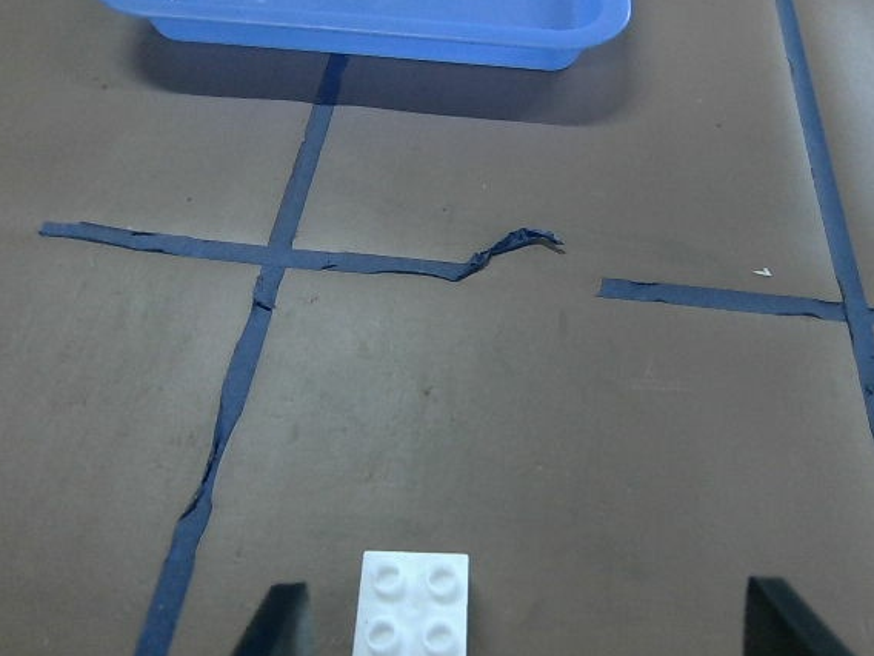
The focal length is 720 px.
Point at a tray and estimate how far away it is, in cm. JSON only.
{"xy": [333, 0], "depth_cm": 39.2}
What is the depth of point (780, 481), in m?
0.251
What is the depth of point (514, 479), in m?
0.249
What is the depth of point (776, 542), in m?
0.239
